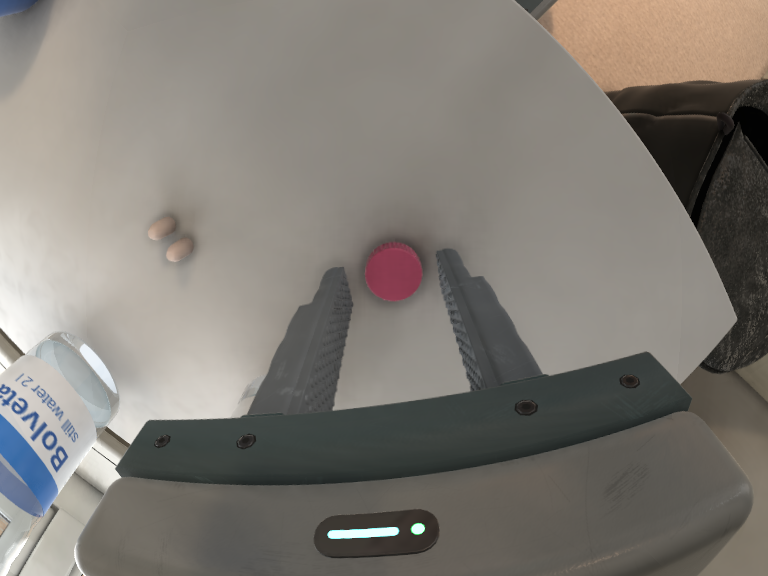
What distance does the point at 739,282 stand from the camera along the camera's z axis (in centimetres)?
41.0

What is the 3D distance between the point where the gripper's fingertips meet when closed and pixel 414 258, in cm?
1.7

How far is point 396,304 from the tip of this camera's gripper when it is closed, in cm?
3.4

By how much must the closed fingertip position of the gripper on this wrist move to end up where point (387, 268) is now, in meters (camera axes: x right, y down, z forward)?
(-0.003, -0.006, 0.007)

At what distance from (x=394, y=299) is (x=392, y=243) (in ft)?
0.107

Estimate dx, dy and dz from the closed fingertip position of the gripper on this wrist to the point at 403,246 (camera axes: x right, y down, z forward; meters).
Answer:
(0.006, -0.018, 0.008)

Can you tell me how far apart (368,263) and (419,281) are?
0.102 feet

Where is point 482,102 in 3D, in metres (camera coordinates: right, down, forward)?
(0.055, -0.103, 0.189)

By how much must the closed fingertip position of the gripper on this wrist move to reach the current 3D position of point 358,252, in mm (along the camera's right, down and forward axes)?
(-20, -16, 17)

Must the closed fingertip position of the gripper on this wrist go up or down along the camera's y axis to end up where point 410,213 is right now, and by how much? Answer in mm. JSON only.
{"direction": "up", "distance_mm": 38}

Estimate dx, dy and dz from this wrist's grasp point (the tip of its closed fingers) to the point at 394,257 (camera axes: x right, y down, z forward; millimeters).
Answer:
(1, -12, 4)

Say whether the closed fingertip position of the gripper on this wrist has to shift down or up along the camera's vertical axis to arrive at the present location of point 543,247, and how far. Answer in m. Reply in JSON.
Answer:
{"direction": "up", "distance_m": 0.020}

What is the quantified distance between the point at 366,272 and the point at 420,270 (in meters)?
0.031

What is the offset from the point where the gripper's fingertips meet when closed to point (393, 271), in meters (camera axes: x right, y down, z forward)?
(0.000, -0.004, 0.007)

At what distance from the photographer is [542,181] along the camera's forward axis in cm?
20.6

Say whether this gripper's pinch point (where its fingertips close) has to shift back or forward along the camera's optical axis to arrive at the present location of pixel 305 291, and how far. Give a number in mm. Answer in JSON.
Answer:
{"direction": "forward", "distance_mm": 27}

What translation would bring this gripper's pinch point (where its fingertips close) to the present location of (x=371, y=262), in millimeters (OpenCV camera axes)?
(-12, -9, 5)

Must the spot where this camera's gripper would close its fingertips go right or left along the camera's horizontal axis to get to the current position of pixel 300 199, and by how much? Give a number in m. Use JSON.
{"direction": "left", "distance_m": 0.054}

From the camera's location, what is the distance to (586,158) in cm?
19.9

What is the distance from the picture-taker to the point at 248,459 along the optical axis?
0.224 ft
